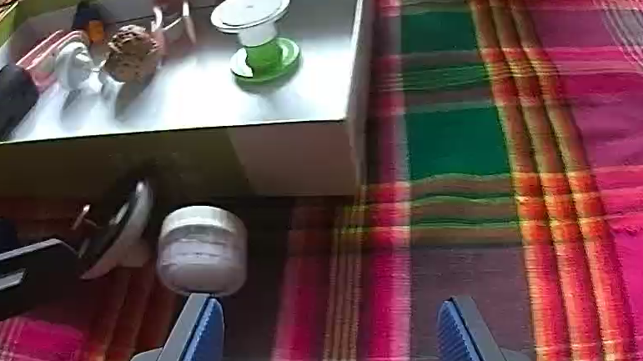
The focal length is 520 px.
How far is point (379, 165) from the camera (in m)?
0.184
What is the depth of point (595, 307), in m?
0.132
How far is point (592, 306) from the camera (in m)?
0.133
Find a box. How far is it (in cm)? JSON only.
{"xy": [211, 135], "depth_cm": 16.0}
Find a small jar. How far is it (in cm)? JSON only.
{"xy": [202, 241], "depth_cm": 14.5}
